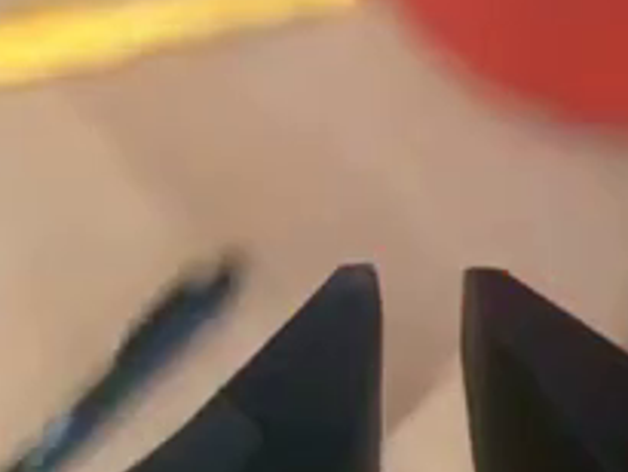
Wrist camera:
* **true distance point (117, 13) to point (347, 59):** 7.6 cm
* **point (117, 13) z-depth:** 29.2 cm
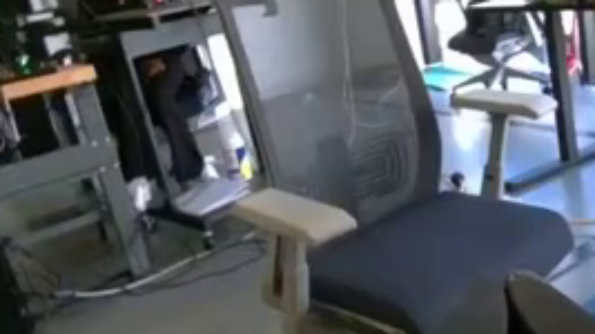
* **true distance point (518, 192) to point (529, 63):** 73.1 cm
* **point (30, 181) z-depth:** 223.3 cm
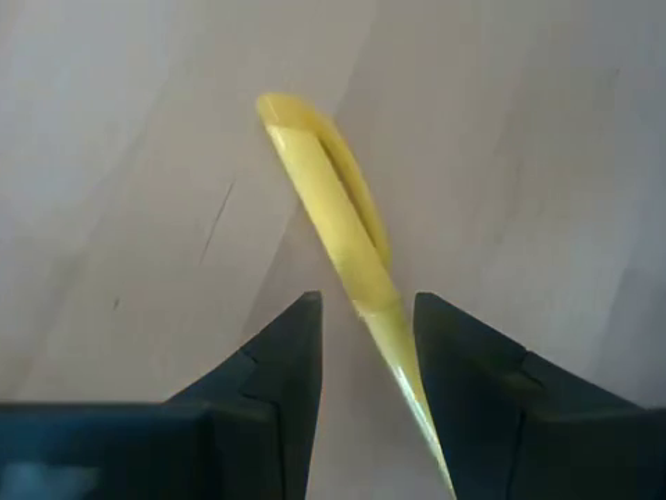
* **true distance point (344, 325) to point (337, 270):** 1.6 cm
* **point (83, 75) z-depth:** 13.0 cm
